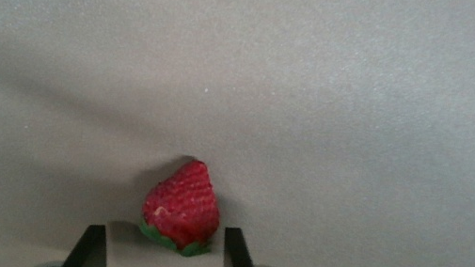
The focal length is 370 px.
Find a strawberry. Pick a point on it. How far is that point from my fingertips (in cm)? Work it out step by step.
Where the fingertips would meet: pixel (164, 259), depth ≈ 16.4 cm
Strawberry: pixel (181, 215), depth ≈ 14.5 cm
Ahead = object depth - fingertip depth = 14.5 - 16.4 = -1.9 cm
Right of the fingertips ≈ 0.8 cm
Down from the fingertips ≈ -2.5 cm
Straight-line distance = √(ahead² + right² + down²) = √((-1.9)² + 0.8² + (-2.5)²) = 3.2 cm
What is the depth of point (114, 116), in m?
0.151
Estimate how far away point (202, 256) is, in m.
0.166
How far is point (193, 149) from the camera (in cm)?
15.5
